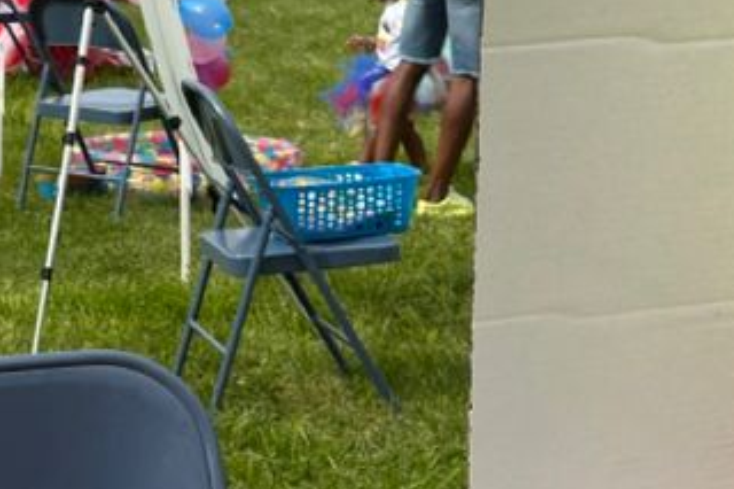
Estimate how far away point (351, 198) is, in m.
4.344
